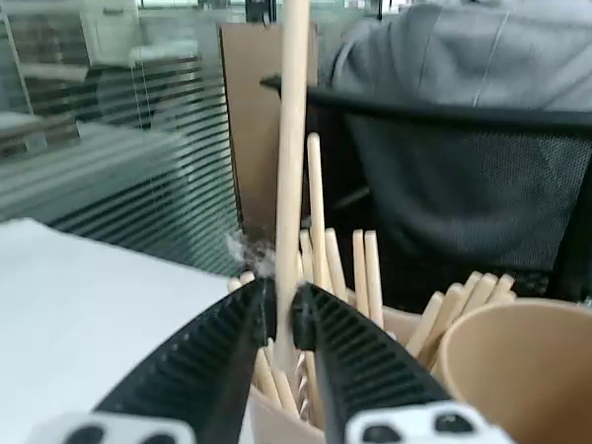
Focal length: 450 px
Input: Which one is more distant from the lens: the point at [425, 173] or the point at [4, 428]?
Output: point at [425, 173]
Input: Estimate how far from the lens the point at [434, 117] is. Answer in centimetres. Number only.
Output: 55.8
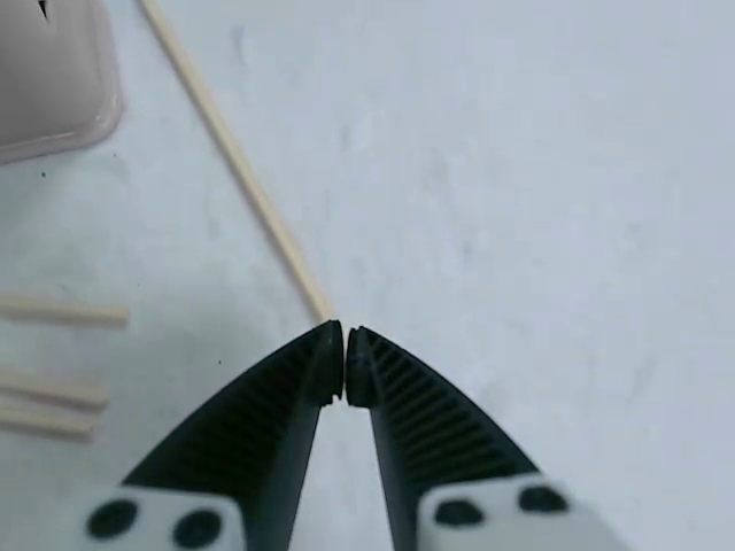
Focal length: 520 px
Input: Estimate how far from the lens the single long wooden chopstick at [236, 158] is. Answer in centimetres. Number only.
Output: 20.8
